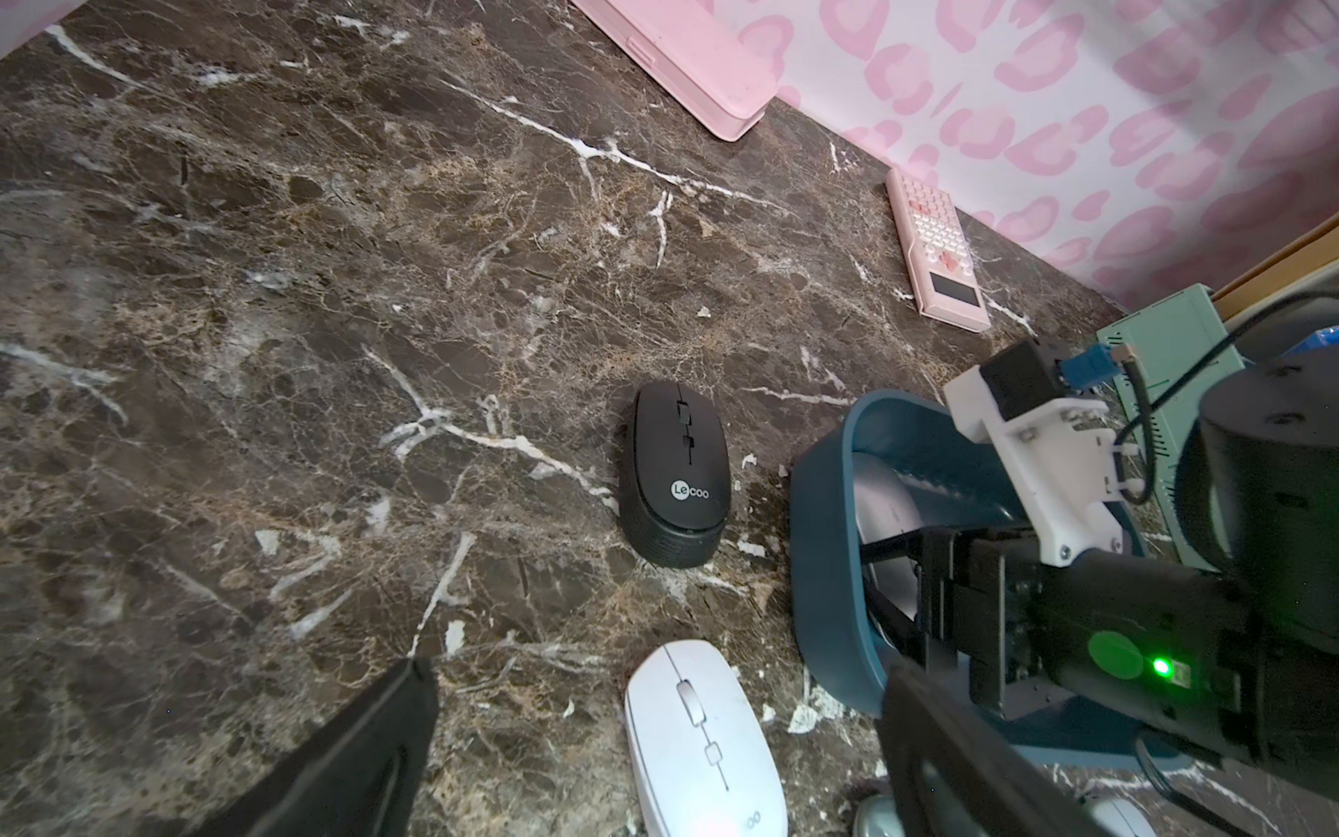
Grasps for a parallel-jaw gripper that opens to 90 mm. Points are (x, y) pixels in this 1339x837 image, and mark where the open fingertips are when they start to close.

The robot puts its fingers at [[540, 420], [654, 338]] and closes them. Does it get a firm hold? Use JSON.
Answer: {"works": false, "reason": "misses"}

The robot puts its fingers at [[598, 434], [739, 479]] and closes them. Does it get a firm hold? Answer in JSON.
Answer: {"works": true}

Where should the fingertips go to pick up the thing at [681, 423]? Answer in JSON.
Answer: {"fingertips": [[593, 460], [740, 484]]}

